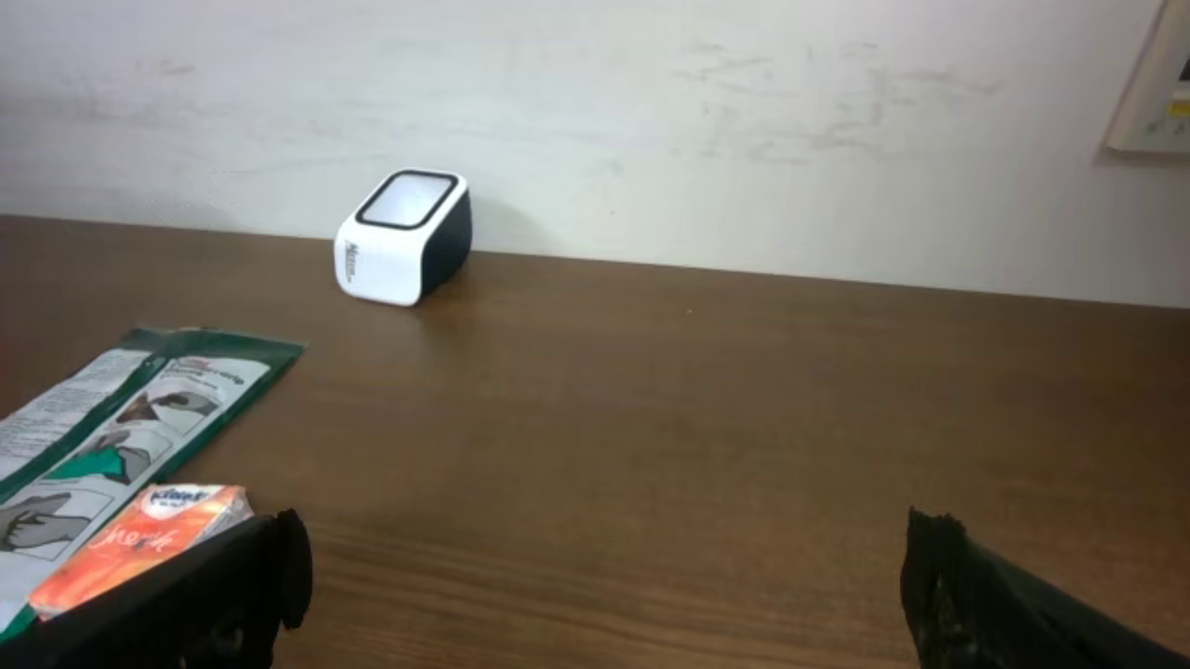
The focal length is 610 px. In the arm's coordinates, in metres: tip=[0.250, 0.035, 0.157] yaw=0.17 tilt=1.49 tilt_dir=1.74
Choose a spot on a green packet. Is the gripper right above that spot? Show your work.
Green packet: pixel (101, 437)
Where the gripper would land: below the image
Gap right in the image ≈ -0.283 m
Gap up in the image ≈ 0.204 m
Image right, in the arm's axes = (cos(yaw), sin(yaw)) = (cos(0.17), sin(0.17)) = (0.986, 0.169)
Image up, in the arm's axes = (-sin(yaw), cos(yaw)) = (-0.169, 0.986)
Move = gap right × image right + gap up × image up = -0.283 × (0.986, 0.169) + 0.204 × (-0.169, 0.986) = (-0.314, 0.153) m
Target = tip + move = (0.250, 0.035) + (-0.314, 0.153) = (-0.064, 0.188) m
Distance to move = √((-0.314)² + 0.153²) = 0.349 m
Lined up (within 0.02 m)? 0.349 ≥ 0.02, so no
